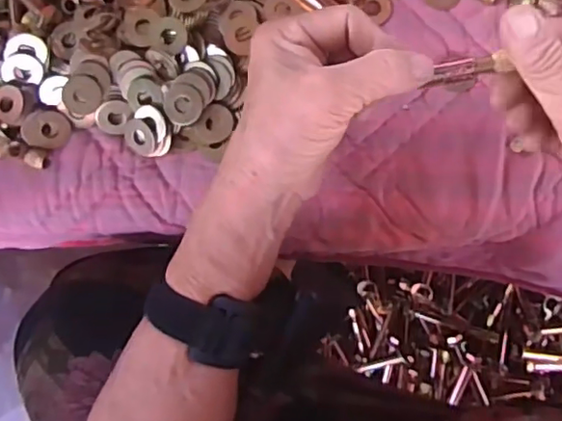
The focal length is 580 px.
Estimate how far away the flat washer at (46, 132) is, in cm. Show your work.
Edges: (20, 129), (72, 129)
True size ≈ 3.4 cm
Apparent size = 72 - 20 = 52 px
Distance = focal length · true size / apparent size = 580 · 3.4 / 52 = 37.9 cm
